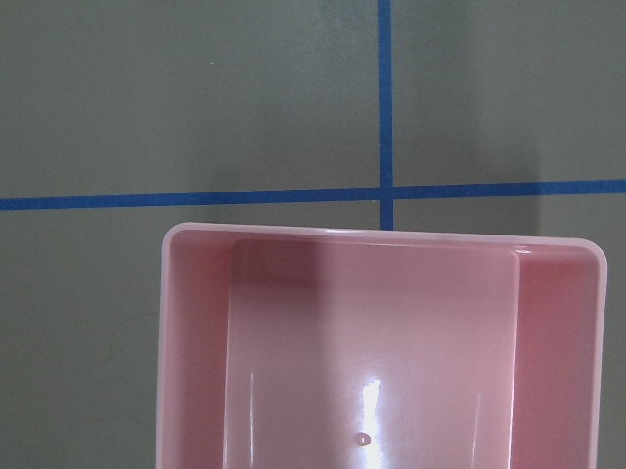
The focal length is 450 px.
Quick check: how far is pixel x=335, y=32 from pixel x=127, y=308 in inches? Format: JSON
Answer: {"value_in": 11.0}
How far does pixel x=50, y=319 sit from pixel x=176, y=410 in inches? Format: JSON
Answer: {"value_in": 6.9}
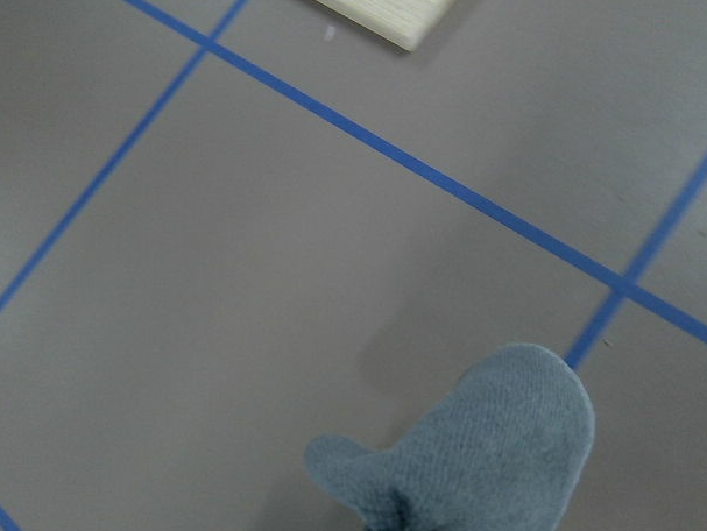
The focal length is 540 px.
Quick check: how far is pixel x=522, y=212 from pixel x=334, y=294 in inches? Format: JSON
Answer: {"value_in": 5.7}
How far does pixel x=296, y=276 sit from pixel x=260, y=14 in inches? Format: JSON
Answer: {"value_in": 9.4}
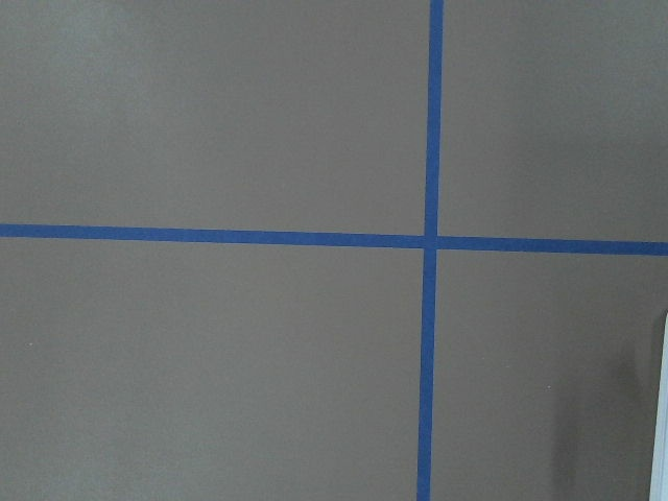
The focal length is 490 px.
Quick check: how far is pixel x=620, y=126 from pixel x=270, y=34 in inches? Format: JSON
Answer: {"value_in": 10.8}
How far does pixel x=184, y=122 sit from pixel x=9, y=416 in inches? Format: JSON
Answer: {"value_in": 10.5}
